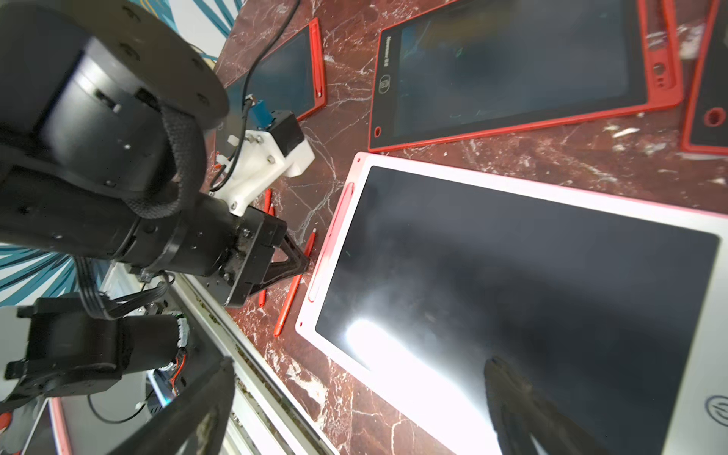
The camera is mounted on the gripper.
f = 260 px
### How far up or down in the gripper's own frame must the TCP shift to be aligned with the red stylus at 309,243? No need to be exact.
0.06 meters down

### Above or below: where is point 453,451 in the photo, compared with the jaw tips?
below

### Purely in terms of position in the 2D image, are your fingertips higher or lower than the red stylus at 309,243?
lower

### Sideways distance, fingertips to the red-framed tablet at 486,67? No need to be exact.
0.11 meters right

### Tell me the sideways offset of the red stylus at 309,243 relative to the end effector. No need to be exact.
0.06 meters left

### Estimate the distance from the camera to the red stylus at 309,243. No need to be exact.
0.28 meters

